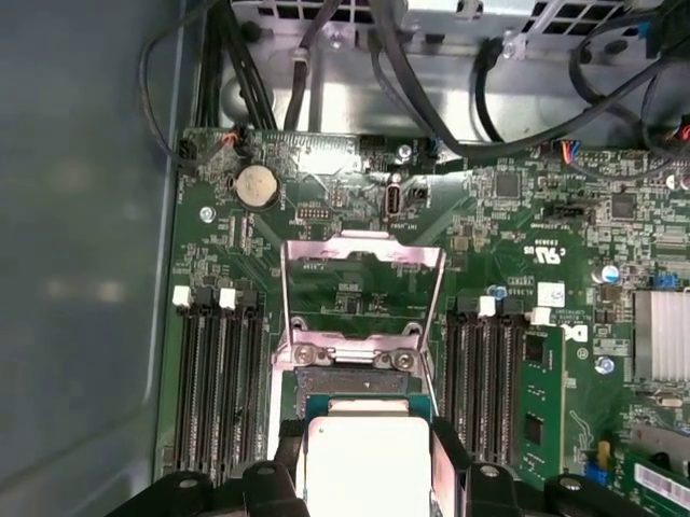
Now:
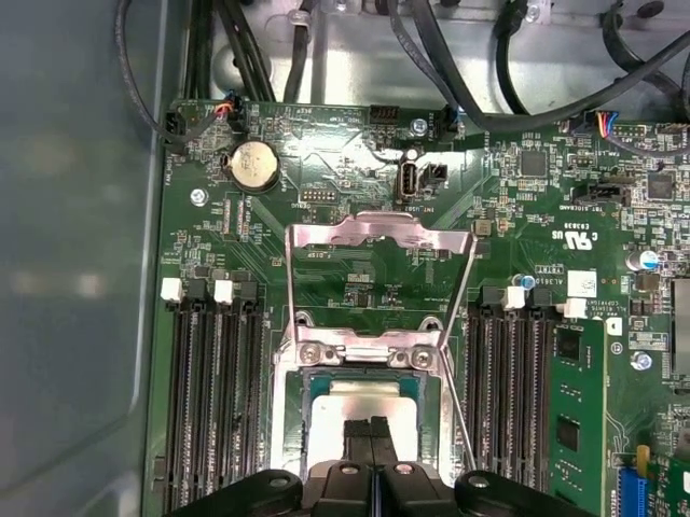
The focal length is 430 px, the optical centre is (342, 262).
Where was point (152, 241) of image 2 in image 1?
[165, 253]
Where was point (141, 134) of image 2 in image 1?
[157, 158]
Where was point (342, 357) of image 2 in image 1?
[332, 358]
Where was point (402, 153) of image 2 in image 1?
[388, 176]
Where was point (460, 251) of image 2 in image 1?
[433, 265]
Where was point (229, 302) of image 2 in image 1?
[232, 307]
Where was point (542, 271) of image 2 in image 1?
[515, 283]
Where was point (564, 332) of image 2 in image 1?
[531, 338]
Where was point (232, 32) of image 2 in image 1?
[239, 68]
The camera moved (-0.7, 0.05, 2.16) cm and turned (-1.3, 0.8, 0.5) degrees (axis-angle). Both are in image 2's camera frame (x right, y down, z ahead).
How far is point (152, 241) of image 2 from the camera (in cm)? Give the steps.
In image 1: (165, 253)
Lens distortion: small
With the camera's turn undone = (165, 253) rotated by (1.3, -0.8, -0.5) degrees = (158, 245)
Disparity in x = 158 − 152 = 6 px, too small to triangulate
Depth by eye ≈ 17.9 cm
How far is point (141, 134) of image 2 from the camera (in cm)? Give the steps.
In image 1: (157, 158)
Lens distortion: small
With the camera's turn undone = (157, 158) rotated by (1.3, -0.8, -0.5) degrees = (148, 149)
Disparity in y = 149 − 134 = 15 px
Pixels from centre = 149 − 262 = -113 px
Depth = (focal length × move down − pixels from centre × move ahead) / disparity = (430 × 0.05 − (-113) × 2.16) / 15 = (21.5 − (-244.08)) / 15 = 265.58 / 15 = 17.7 cm
